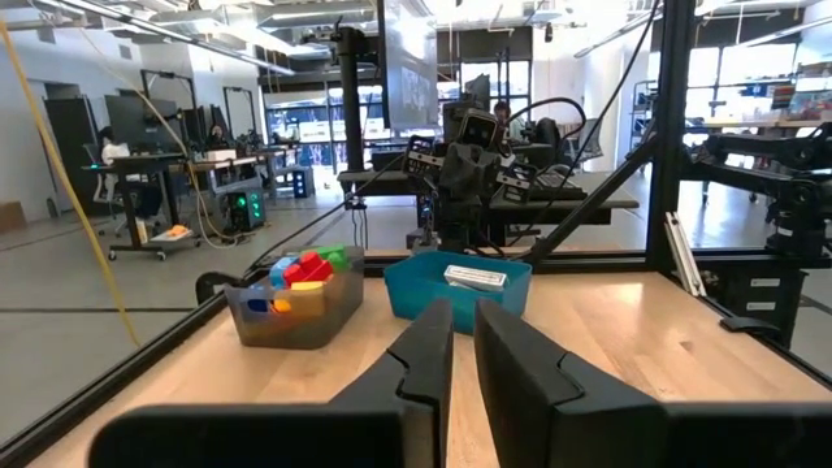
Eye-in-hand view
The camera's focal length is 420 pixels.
Q1. the translucent grey bin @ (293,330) less than 70 cm from the end effector fingertips
A1. Yep.

